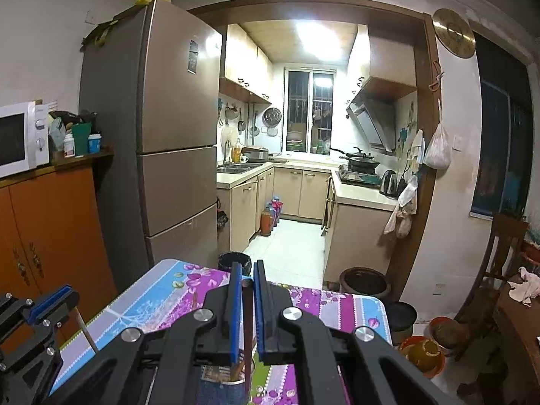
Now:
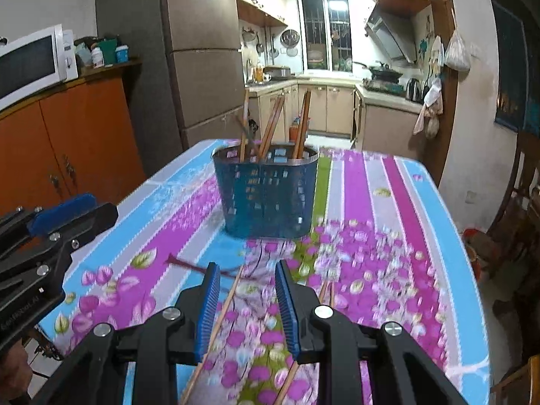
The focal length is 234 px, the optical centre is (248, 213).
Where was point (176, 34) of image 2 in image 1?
[148, 131]
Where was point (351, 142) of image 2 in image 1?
[321, 229]
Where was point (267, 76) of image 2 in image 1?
[245, 157]
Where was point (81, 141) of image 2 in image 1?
[48, 234]
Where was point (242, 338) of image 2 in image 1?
out of view
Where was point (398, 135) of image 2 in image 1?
[368, 230]
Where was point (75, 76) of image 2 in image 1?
[46, 160]
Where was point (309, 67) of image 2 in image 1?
[287, 148]
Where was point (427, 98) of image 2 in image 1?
[402, 197]
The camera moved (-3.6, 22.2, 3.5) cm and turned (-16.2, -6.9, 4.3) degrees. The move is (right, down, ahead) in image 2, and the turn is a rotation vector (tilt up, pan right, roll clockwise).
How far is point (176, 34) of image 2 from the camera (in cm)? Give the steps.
Same point in image 1: (148, 131)
Lens distortion: too large to triangulate
Depth ~ 70.8 cm
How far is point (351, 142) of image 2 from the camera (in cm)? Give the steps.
Same point in image 1: (321, 229)
Lens distortion: too large to triangulate
Depth ~ 275.3 cm
